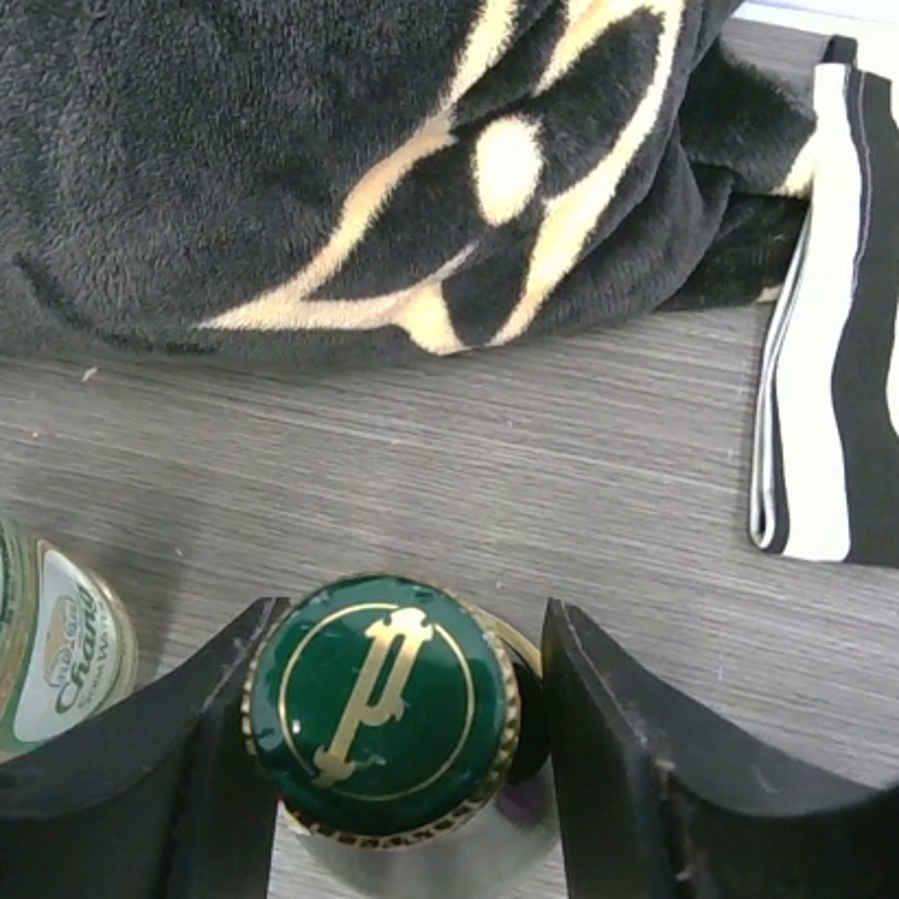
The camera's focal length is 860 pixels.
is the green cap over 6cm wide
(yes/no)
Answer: no
